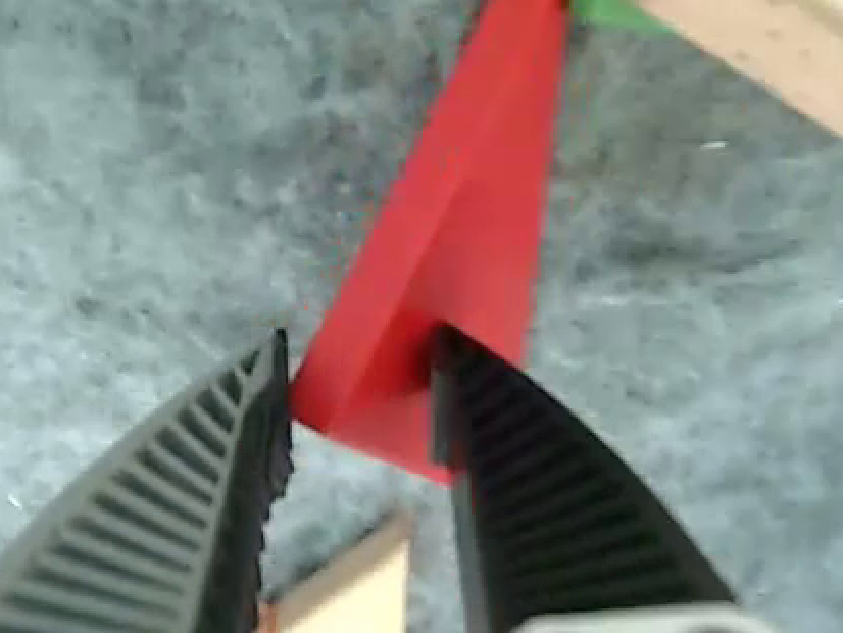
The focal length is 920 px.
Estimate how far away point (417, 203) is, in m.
0.111
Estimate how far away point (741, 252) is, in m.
0.129
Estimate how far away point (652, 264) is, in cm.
12.9
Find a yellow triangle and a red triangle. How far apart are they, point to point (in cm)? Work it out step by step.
Yellow triangle: at (345, 617), depth ≈ 15.8 cm
Red triangle: at (503, 86), depth ≈ 10.6 cm
Offset across the image ≈ 8.5 cm
Depth offset = 15.8 − 10.6 = 5.2 cm
Straight-line distance = √(offset across the image² + depth offset²) = √(8.5² + 5.2²) = 10.0 cm
